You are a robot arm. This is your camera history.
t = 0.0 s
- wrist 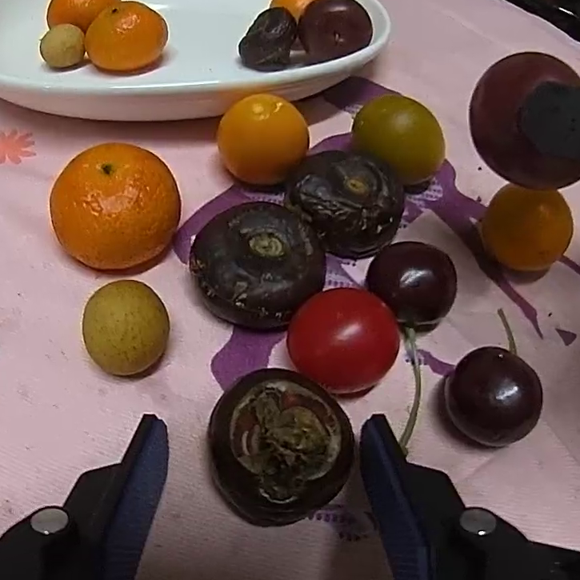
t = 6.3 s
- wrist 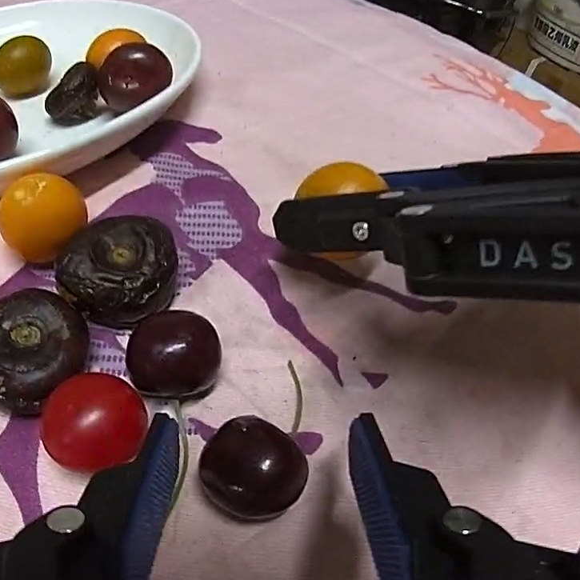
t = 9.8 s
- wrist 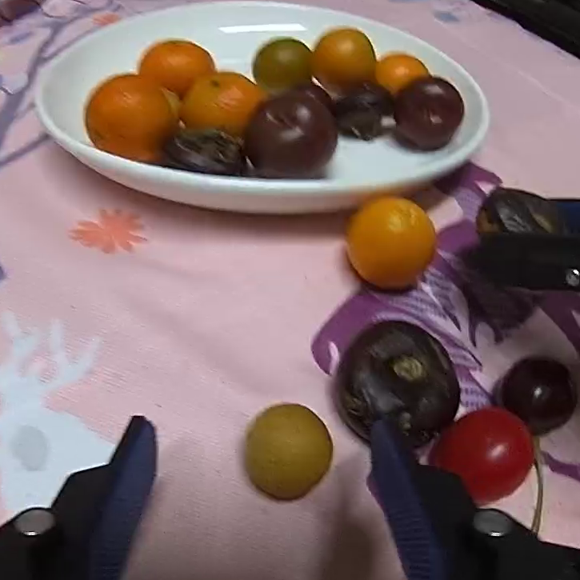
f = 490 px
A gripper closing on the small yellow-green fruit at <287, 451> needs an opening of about 2.6 cm.
